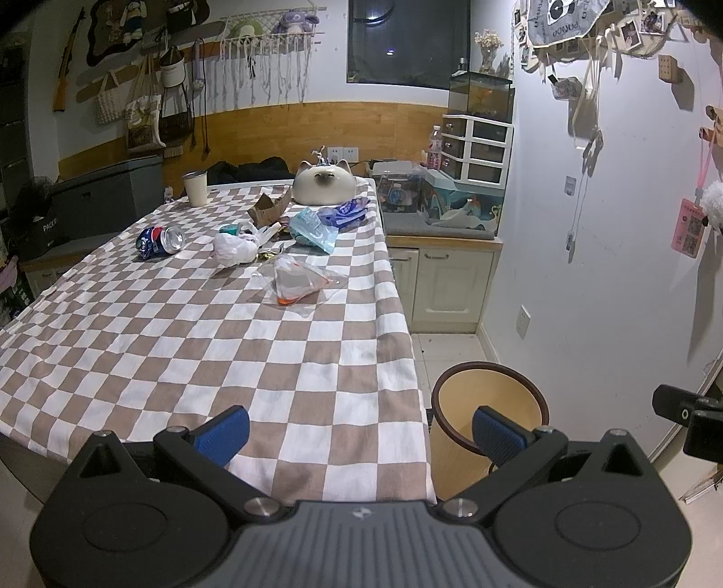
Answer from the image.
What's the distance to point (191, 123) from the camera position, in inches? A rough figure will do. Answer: 59 inches.
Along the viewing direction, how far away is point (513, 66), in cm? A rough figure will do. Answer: 98 centimetres.
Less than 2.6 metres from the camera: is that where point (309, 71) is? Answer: Yep.
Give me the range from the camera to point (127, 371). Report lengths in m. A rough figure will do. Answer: 0.32 metres.
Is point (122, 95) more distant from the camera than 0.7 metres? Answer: Yep.
